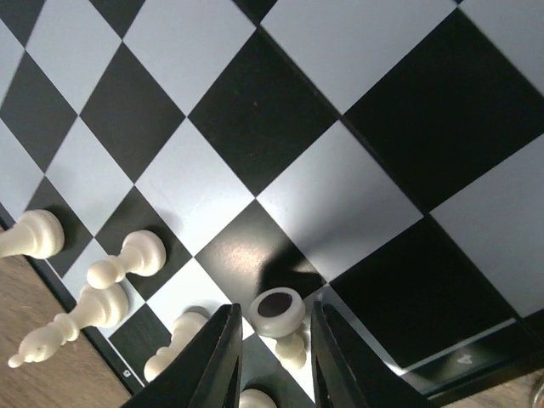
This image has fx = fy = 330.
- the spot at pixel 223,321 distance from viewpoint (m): 0.080
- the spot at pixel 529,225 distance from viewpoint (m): 0.072
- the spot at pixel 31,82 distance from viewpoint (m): 0.118
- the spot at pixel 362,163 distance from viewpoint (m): 0.083
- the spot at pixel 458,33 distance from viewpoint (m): 0.069
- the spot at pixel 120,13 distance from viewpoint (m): 0.098
